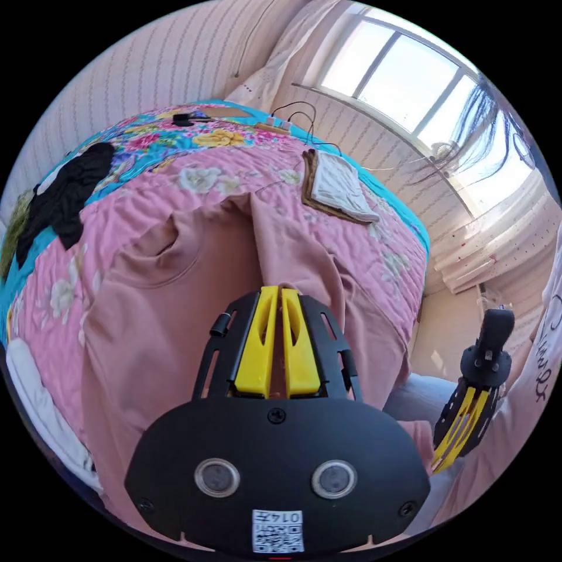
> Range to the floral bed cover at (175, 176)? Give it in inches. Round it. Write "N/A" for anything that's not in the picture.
13
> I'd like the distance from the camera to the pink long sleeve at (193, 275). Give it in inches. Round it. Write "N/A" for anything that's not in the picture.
10
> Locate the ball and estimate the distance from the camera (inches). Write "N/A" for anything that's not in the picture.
N/A
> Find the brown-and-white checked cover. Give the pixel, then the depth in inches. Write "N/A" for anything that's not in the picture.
N/A
